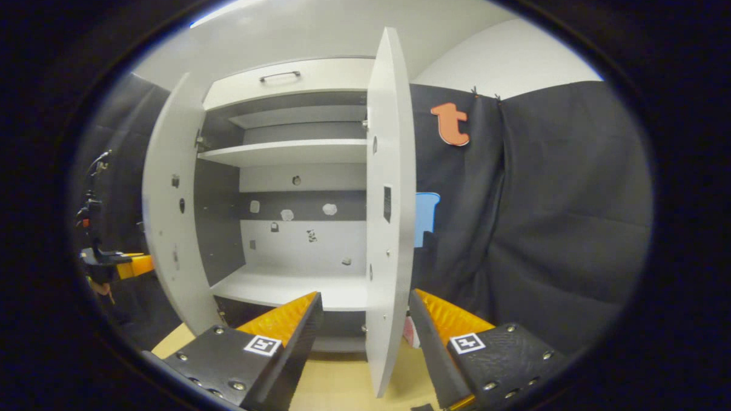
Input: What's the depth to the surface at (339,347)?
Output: I'd say 523 mm.
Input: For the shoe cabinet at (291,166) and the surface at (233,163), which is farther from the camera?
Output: The shoe cabinet at (291,166) is deeper.
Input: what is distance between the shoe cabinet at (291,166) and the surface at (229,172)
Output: Looks like 241 mm.
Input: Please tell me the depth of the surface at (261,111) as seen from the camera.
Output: I'd estimate 484 mm.
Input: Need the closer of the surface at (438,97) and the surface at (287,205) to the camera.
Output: The surface at (287,205) is nearer the lens.
